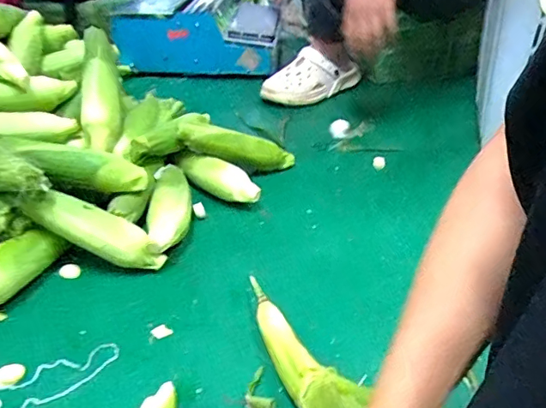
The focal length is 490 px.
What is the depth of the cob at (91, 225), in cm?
64.6
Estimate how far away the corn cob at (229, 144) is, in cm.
86.9
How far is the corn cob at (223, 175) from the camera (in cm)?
81.3
